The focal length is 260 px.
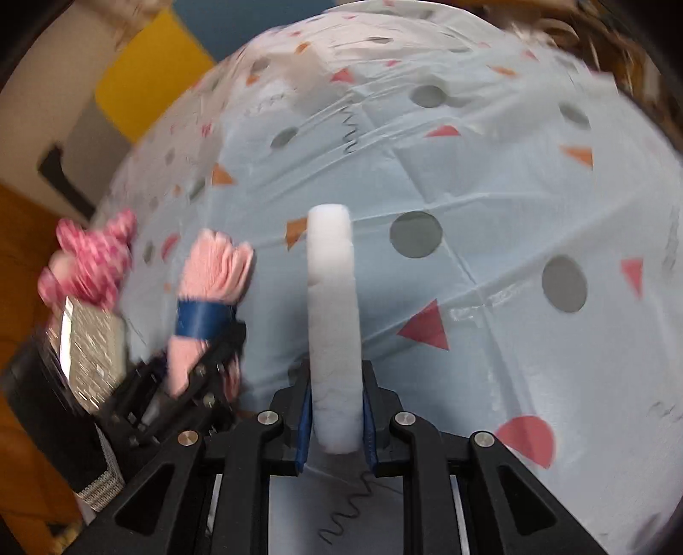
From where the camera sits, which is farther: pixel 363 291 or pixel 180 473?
pixel 363 291

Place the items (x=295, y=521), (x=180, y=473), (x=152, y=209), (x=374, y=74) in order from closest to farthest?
1. (x=180, y=473)
2. (x=295, y=521)
3. (x=374, y=74)
4. (x=152, y=209)

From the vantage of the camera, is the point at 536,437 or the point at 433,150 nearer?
the point at 536,437

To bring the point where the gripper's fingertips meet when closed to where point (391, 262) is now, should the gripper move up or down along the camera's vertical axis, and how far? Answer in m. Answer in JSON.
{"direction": "up", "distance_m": 0.057}

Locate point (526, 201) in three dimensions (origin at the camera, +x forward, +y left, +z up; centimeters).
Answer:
(11.9, -11.4, 5.8)

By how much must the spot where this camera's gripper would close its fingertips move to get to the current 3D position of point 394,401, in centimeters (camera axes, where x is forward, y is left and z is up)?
(-3.9, -2.0, -0.1)

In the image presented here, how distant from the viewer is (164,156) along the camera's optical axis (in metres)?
0.400

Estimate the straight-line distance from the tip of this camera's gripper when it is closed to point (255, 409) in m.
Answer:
0.067

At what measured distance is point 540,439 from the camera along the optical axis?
0.275 ft

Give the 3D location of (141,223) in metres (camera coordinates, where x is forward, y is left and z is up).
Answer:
(0.333, 0.322, 0.124)

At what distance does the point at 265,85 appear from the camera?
239 mm

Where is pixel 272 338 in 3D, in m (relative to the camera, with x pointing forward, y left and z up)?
(0.162, 0.040, -0.026)

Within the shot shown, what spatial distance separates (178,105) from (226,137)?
1.589 ft

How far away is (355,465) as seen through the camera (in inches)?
4.64

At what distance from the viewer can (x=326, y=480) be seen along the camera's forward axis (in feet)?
0.395

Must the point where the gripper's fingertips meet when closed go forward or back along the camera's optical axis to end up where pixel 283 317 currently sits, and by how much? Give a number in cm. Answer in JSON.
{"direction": "forward", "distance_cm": 3.4}

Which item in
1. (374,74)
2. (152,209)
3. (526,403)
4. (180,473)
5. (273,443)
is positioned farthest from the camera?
(152,209)

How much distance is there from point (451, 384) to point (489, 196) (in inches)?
4.32

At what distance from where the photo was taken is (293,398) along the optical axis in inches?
3.50

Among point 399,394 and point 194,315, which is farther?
point 194,315

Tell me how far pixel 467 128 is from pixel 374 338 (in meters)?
0.164

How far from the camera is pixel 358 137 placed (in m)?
0.181

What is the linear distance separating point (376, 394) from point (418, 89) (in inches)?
9.47

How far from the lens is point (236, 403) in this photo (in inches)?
6.28

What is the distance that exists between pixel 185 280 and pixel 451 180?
19.0 centimetres

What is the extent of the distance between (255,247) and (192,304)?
0.066m

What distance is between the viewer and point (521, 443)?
0.088 meters
